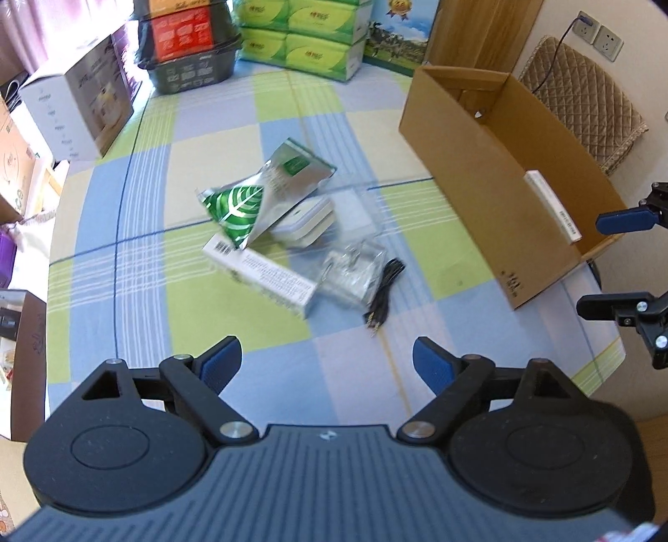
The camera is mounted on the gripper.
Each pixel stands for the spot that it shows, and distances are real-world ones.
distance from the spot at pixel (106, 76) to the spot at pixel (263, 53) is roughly 12.5 inches
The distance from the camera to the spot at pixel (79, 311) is 11.5 inches.
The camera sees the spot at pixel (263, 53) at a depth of 20.5 inches.
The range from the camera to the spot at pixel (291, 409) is 10.8 inches.
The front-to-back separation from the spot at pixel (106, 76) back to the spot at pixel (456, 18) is 9.6 inches.
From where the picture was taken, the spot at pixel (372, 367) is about 11.8 inches away.
